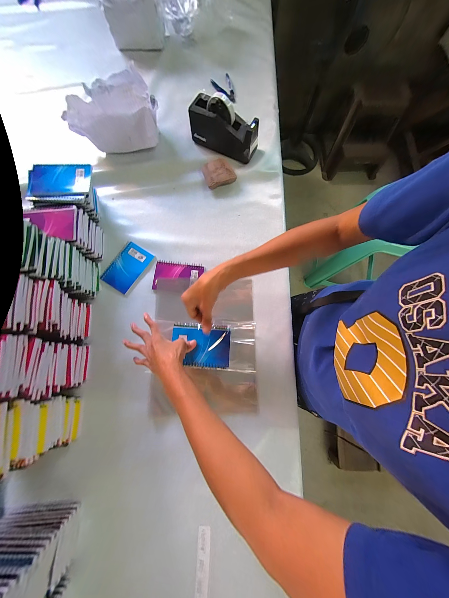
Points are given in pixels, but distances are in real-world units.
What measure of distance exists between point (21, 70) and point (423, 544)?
5.188ft

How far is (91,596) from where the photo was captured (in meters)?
0.385

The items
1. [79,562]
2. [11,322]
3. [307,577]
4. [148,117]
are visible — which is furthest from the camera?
[148,117]

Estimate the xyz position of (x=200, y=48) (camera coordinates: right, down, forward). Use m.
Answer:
(-0.095, -0.976, 0.744)

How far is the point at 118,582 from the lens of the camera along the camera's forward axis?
398 millimetres

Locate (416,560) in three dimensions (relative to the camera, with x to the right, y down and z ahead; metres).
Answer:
(0.132, 0.180, 0.131)

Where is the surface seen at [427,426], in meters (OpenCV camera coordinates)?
(0.177, 0.111, 0.166)

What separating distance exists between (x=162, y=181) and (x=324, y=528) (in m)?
0.783

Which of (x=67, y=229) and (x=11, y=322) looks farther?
(x=67, y=229)

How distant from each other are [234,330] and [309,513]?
1.136 ft

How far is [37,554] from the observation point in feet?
1.025

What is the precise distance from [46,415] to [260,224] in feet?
2.202

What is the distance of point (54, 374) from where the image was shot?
389 millimetres

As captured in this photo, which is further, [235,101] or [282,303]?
[235,101]

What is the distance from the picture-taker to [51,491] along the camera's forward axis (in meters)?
0.402

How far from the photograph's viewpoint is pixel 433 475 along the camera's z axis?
14.9 centimetres

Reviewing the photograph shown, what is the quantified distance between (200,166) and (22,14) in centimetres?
101.1

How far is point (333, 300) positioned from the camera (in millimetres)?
397

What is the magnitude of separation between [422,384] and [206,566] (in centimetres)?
57.1

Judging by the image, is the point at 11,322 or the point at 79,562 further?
the point at 79,562

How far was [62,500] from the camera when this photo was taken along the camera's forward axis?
1.342 feet

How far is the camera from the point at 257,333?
1.644 feet

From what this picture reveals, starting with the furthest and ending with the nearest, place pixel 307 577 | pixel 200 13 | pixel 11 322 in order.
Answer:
pixel 200 13 > pixel 11 322 > pixel 307 577
